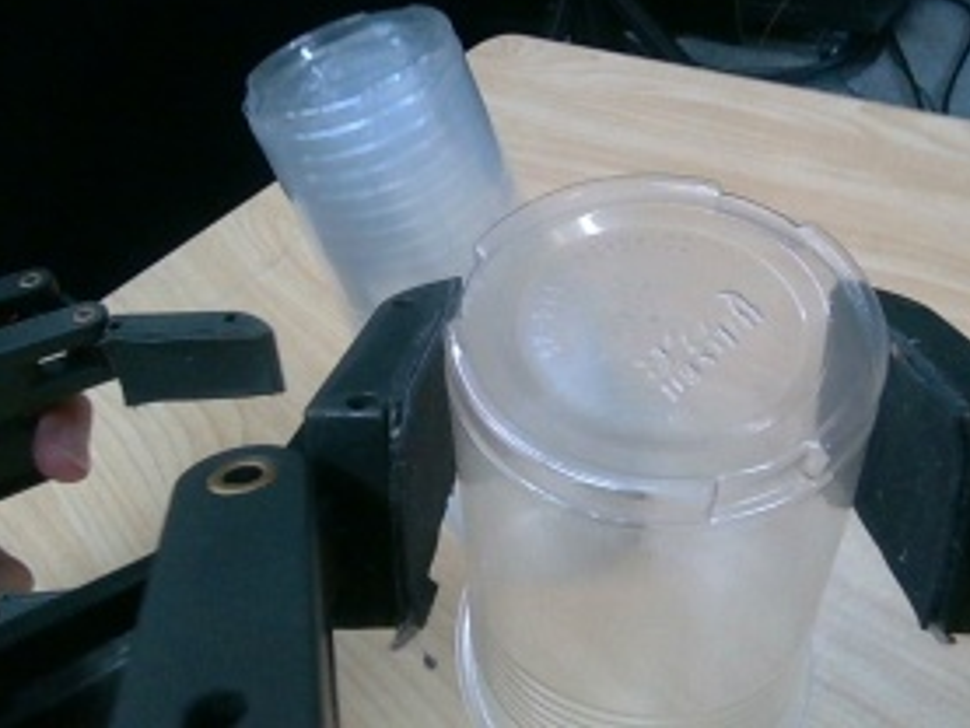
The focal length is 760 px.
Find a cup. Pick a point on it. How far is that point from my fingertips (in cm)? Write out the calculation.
Where the fingertips would meet: pixel (629, 351), depth ≈ 11.2 cm
Cup: pixel (667, 334), depth ≈ 8.7 cm
Ahead = object depth - fingertip depth = 8.7 - 11.2 = -2.5 cm
Right of the fingertips ≈ 0.2 cm
Down from the fingertips ≈ -0.3 cm
Total distance = √(ahead² + right² + down²) = √((-2.5)² + 0.2² + (-0.3)²) = 2.5 cm
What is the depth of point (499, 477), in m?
0.08
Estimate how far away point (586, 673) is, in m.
0.09
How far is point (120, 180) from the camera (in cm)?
121.5
